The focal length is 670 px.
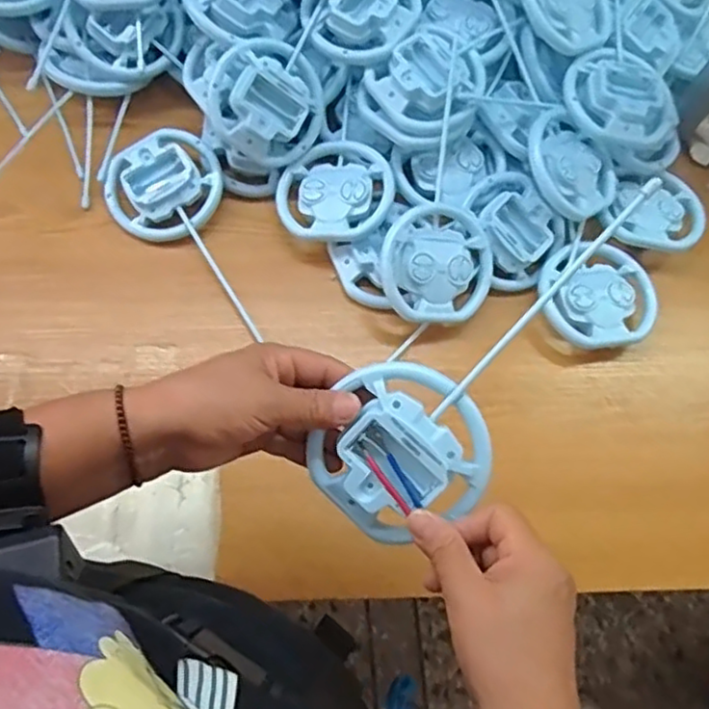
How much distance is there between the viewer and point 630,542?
1.729 ft

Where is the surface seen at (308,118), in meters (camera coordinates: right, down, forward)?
(-0.041, -0.208, 0.587)

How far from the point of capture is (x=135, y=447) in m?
0.34

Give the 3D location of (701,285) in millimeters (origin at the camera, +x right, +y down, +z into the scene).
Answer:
(322, -64, 637)

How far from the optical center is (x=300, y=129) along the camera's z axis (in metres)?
0.59

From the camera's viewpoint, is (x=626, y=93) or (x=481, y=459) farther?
(x=626, y=93)

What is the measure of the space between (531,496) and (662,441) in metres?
0.12

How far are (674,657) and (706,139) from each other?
87.2cm

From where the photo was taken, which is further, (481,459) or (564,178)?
(564,178)

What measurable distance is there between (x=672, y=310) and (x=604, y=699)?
0.80 m

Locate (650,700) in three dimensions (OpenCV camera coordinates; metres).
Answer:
(0.476, 0.558, 1.113)

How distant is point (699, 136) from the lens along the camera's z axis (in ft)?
2.19

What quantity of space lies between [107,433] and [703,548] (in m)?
0.44

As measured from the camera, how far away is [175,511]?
511 mm

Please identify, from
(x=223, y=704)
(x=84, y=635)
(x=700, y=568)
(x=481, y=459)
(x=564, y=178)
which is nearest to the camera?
(x=84, y=635)

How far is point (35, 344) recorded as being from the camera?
0.56m

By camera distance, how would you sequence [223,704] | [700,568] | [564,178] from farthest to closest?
1. [564,178]
2. [700,568]
3. [223,704]

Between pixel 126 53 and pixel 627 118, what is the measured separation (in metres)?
0.44

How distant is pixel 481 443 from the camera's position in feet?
1.25

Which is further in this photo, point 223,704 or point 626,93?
point 626,93

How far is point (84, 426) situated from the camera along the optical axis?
13.30 inches

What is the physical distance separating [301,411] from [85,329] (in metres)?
0.29

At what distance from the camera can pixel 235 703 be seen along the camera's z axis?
0.855 ft
